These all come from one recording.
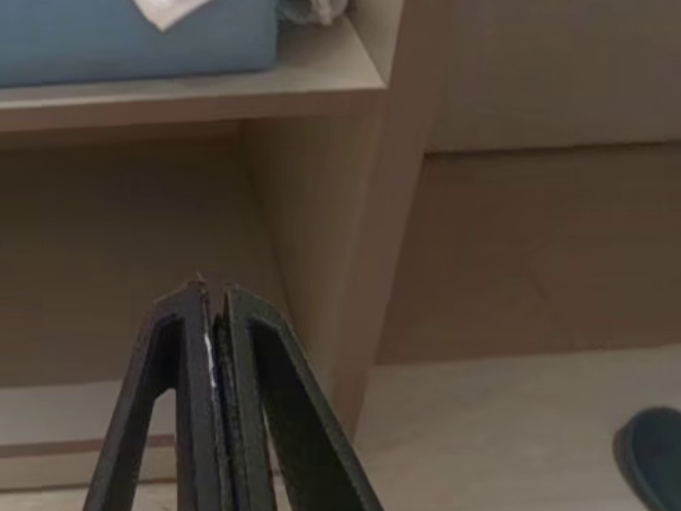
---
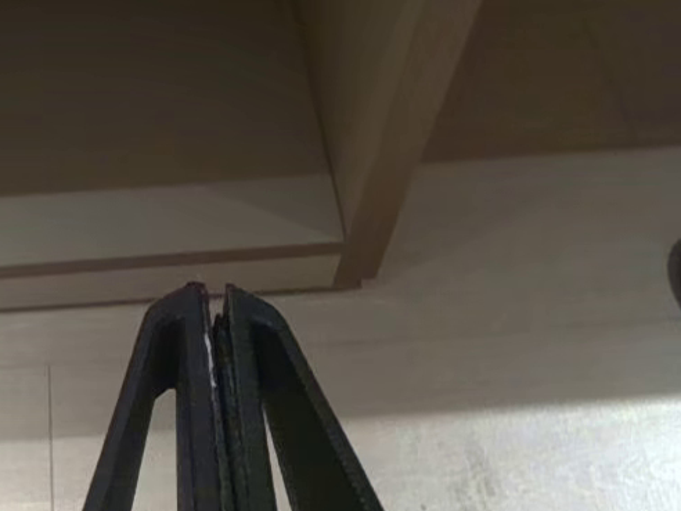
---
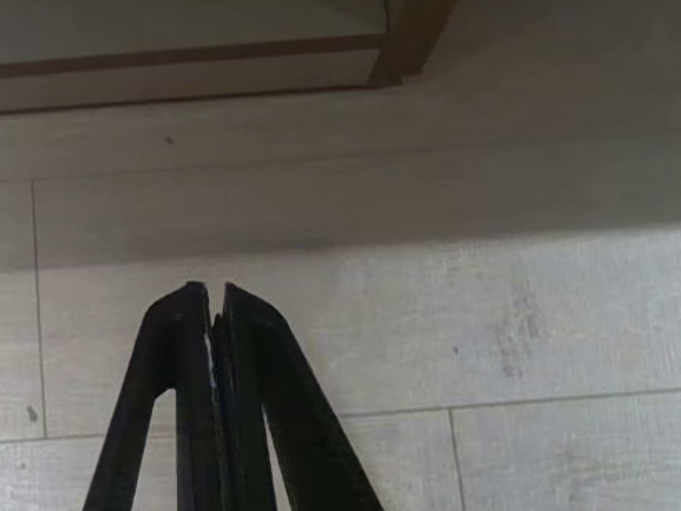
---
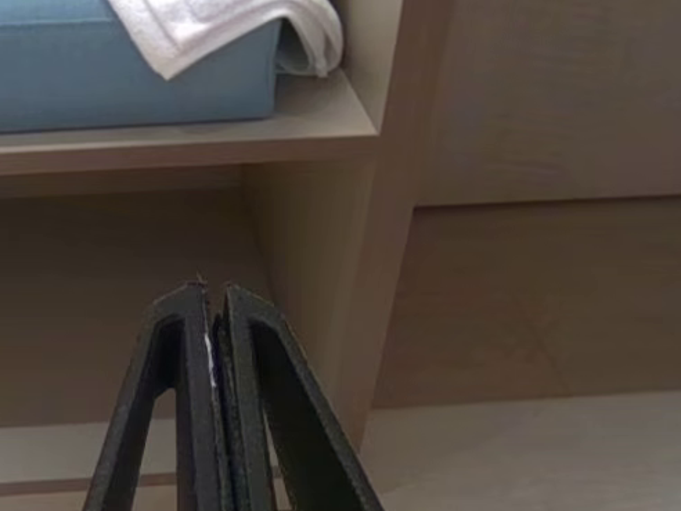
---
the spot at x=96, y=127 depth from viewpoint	64.1 cm.
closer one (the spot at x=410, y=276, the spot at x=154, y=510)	The spot at x=154, y=510.
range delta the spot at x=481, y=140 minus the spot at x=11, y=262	28.4 cm.
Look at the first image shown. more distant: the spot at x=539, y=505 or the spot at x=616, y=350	The spot at x=616, y=350.
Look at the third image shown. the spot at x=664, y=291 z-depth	72.5 cm.
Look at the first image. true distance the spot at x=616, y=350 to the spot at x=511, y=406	16.0 cm.
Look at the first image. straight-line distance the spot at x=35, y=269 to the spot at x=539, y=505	57.8 cm.
